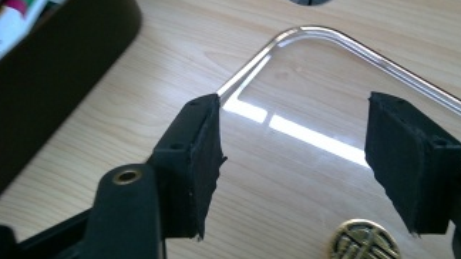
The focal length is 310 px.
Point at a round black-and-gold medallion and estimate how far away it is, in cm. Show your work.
Location: (362, 245)
Edges: (330, 241), (394, 241)
Size in the image = 394 - 330 = 64 px
True size ~ 3.4 cm
Depth = focal length * true size / size in the image = 310 * 3.4 / 64 = 16.5 cm
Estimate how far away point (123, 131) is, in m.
0.204
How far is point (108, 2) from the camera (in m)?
0.207
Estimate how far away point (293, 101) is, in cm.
21.4
